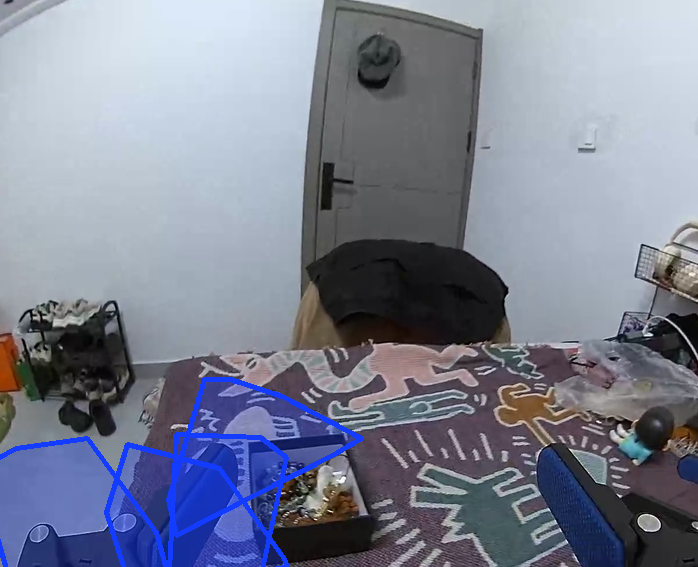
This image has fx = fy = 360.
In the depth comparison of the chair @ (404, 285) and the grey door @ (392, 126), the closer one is the chair.
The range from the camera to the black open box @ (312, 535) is 24.4 cm.
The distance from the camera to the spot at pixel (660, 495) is 27.5 cm.
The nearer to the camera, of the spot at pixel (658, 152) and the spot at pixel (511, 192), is the spot at pixel (658, 152).
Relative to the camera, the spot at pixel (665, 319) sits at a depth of 59.8 cm.
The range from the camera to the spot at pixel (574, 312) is 112.9 cm.
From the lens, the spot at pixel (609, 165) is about 93.9 cm away.
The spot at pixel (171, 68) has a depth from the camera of 140.1 cm.
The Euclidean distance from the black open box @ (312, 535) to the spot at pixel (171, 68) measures 194.7 cm.
